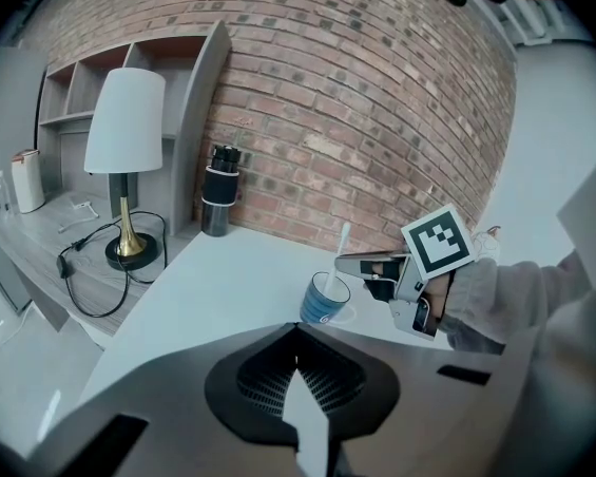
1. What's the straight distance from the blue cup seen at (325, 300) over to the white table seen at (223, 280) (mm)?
219
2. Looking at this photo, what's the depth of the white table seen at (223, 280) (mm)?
316
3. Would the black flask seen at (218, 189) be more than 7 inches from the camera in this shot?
yes
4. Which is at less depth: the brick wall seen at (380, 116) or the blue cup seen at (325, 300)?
blue cup
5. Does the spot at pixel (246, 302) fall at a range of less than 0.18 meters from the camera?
no
